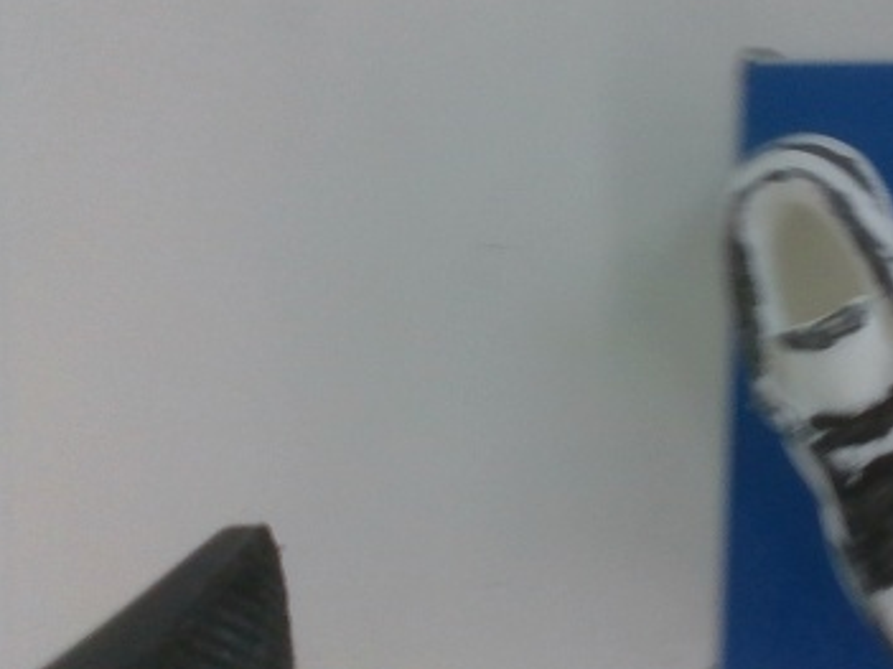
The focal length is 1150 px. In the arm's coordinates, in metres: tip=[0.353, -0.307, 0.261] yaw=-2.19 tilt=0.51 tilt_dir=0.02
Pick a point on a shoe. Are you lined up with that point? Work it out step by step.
Shoe: pixel (863, 398)
Going straight down, the gripper lands at: (855, 451)
Gap right in the image ~ 0.002 m
Gap up in the image ~ 0.014 m
Image right, in the arm's axes = (cos(yaw), sin(yaw)) = (cos(-2.19), sin(-2.19)) = (-0.580, -0.814)
Image up, in the arm's axes = (-sin(yaw), cos(yaw)) = (0.814, -0.580)
Move = gap right * image right + gap up * image up = 0.002 * (-0.580, -0.814) + 0.014 * (0.814, -0.580) = (0.010, -0.010) m
Goal = tip + move = (0.353, -0.307) + (0.010, -0.010) = (0.363, -0.317) m
Distance to move = sqrt(0.010**2 + (-0.010)**2) = 0.014 m
Lined up (within 0.02 m)? 0.014 < 0.02, so yes
